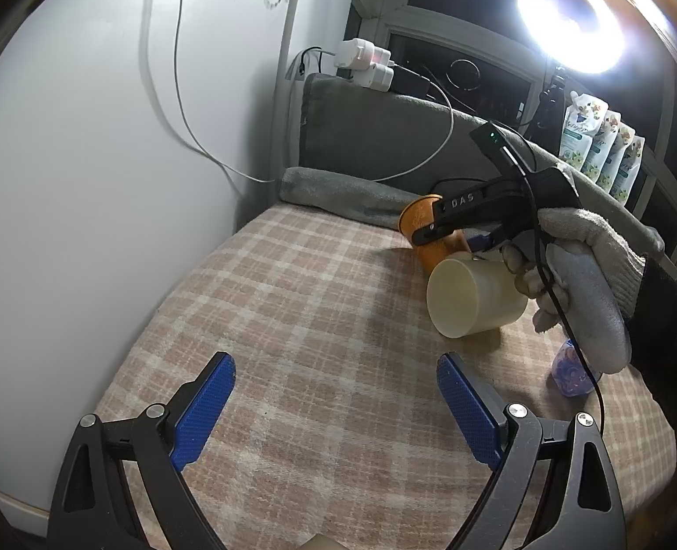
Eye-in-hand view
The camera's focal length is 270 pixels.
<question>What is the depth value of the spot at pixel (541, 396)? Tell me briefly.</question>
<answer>7.7 inches.</answer>
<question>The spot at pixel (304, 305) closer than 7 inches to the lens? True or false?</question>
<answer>false</answer>
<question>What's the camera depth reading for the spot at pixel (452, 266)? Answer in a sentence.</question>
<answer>I'd estimate 9.1 inches.</answer>
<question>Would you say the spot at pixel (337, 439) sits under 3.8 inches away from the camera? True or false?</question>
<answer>false</answer>
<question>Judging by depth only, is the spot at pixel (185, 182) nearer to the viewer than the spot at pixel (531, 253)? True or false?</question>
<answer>false</answer>
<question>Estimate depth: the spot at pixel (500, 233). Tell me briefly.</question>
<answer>Close to 9.9 inches.</answer>
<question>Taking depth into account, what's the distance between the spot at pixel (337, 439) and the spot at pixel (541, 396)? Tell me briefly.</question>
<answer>Estimated: 8.3 inches.</answer>
